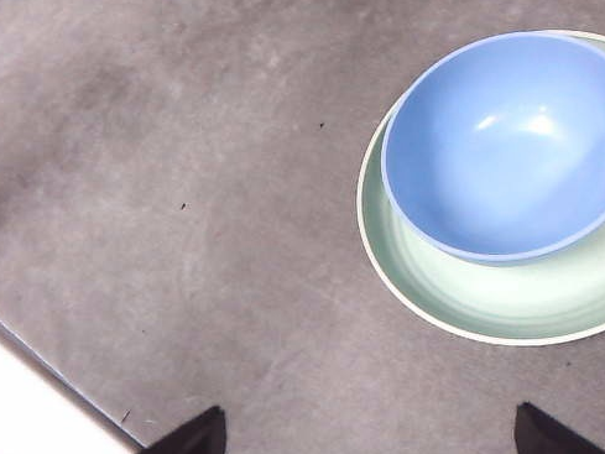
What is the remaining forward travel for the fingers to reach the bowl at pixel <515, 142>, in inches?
10.5 in
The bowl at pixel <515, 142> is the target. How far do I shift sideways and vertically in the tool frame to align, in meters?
right 0.094 m / up 0.029 m
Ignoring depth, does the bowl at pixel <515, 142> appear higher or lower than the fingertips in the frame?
higher
